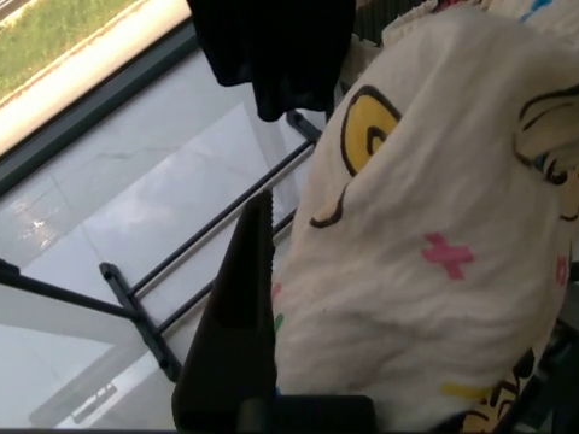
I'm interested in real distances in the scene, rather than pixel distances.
From the spot at <134, 198> to the spot at <107, 220> it is 0.085 meters.
From the spot at <109, 118> to the spot at <124, 170> it is 0.180 meters.
From the spot at <85, 200> to the spot at <288, 115> it is 0.576 meters.
Relative to the camera, the spot at <249, 152> sits at a depth of 1.014 meters.
The distance from the camera to the spot at <288, 115> is 1.032 meters.
The distance from the camera to the spot at <134, 198> is 0.989 meters.
The spot at <109, 118> sits 1.079 meters from the camera.
Looking through the camera, the spot at <107, 220> is about 0.970 meters away.
